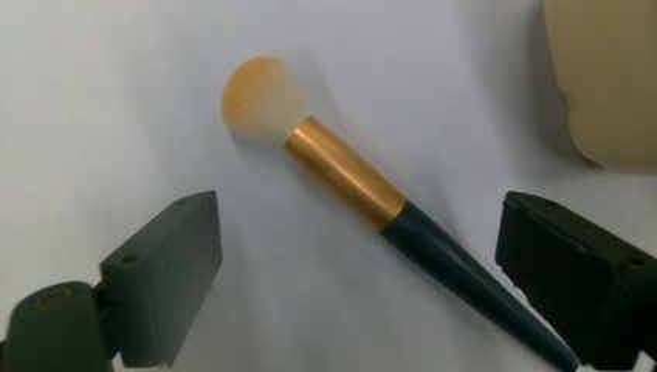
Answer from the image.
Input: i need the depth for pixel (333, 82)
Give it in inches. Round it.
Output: roughly 5 in
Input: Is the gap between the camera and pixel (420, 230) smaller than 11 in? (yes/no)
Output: yes
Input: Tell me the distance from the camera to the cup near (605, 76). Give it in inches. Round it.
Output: roughly 4 in
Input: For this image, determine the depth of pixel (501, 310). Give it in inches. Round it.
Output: roughly 5 in
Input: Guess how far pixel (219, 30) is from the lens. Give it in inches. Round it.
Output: roughly 5 in
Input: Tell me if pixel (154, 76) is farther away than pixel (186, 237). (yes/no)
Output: yes
